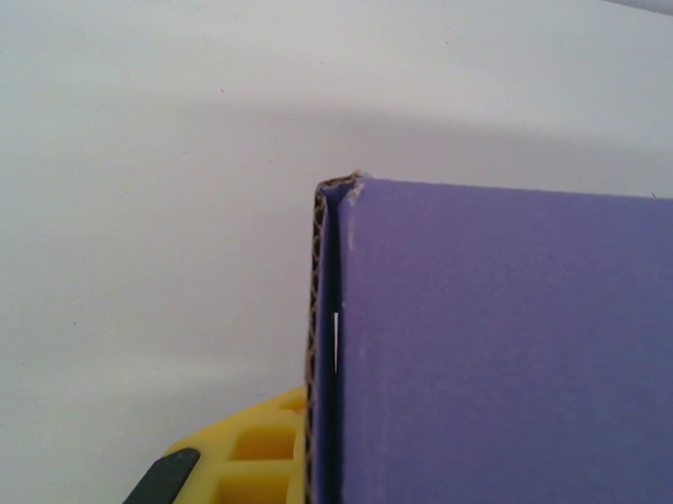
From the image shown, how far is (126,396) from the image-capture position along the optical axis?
189mm

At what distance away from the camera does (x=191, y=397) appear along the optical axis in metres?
0.195

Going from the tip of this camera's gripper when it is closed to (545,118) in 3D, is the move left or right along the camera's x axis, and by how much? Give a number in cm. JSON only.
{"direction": "right", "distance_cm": 17.2}

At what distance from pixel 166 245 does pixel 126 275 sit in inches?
0.99

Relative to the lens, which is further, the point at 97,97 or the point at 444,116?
the point at 444,116

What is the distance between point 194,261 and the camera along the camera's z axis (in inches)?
8.68

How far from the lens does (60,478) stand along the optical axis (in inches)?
6.76

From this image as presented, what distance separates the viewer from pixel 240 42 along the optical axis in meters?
0.288

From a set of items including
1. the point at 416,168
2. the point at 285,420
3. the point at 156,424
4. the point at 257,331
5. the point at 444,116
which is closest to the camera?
the point at 285,420

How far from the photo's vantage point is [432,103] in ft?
1.017

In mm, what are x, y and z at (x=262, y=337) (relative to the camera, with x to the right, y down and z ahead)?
(-37, 44, 214)

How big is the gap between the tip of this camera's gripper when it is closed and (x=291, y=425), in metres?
0.024

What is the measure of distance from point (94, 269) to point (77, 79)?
0.408ft

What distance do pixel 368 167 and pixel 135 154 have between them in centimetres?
14.2

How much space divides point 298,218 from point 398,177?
0.077 meters

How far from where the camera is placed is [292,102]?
10.97 inches

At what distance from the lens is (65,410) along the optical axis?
0.594 feet

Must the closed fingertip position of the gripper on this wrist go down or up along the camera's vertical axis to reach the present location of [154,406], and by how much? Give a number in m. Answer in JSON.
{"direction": "down", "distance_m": 0.037}

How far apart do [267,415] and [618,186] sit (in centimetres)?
35.6

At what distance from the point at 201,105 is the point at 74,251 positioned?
4.60 inches

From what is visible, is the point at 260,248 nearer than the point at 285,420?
No

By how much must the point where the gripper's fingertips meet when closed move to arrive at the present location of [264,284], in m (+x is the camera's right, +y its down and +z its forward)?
(-0.039, -0.017, 0.132)

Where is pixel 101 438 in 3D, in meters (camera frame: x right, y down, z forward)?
(-0.102, 0.082, 0.180)

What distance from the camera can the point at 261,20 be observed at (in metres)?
0.301

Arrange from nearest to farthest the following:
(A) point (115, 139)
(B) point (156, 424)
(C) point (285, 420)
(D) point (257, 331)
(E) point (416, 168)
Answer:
(C) point (285, 420) < (B) point (156, 424) < (D) point (257, 331) < (A) point (115, 139) < (E) point (416, 168)

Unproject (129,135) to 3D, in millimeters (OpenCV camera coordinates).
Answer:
(-119, -68, 240)

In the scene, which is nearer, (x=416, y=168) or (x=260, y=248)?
(x=260, y=248)
